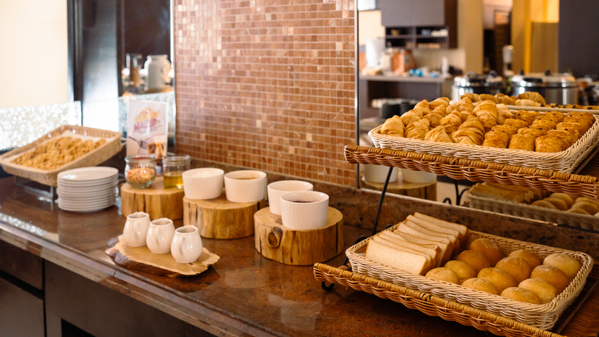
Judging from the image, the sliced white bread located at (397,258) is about 0.12 meters long.
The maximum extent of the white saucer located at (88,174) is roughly 0.15 meters.
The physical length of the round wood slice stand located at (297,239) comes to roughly 0.18 meters.
